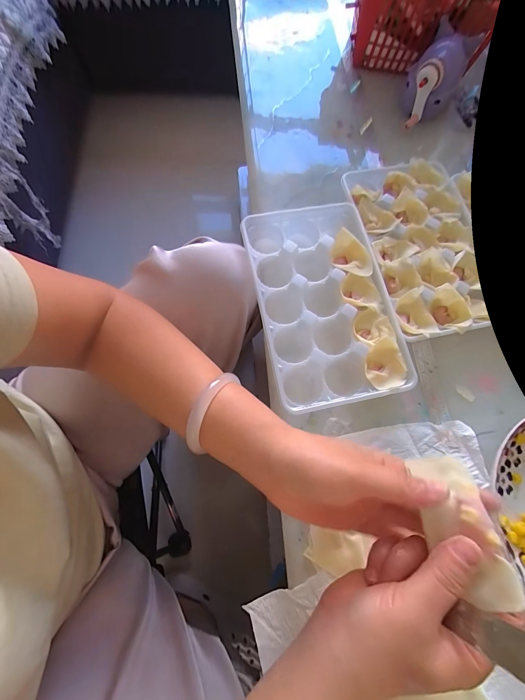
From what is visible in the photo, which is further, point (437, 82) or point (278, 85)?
point (278, 85)

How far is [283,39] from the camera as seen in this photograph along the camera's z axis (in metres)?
0.494

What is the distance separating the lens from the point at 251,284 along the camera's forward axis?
327 millimetres

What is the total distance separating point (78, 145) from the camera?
32.58 inches

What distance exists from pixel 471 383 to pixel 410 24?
0.493 m

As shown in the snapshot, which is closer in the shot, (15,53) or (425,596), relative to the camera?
(425,596)

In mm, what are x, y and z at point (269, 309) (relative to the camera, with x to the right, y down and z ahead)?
(7, -45, 333)

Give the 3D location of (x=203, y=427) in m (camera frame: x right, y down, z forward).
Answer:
(-0.046, 0.061, 0.239)

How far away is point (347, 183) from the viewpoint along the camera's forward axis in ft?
1.263

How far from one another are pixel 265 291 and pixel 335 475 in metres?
0.201

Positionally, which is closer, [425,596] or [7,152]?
[425,596]

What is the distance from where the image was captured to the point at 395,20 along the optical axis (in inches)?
16.46

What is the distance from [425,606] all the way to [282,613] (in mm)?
145

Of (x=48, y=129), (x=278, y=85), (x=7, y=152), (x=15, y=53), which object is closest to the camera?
(x=278, y=85)

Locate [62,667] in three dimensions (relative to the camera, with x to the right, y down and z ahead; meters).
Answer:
(-0.195, 0.308, 0.297)

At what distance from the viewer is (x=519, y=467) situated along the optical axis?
11.99 inches

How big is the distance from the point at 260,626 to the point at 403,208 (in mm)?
460

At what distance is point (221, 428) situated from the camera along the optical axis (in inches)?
9.02

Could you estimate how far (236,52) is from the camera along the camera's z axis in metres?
0.513

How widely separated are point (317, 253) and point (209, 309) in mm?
141

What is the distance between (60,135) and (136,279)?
741 millimetres

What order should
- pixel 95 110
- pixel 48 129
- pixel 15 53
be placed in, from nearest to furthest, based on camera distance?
pixel 15 53
pixel 48 129
pixel 95 110

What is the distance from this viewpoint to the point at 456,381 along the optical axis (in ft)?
1.106
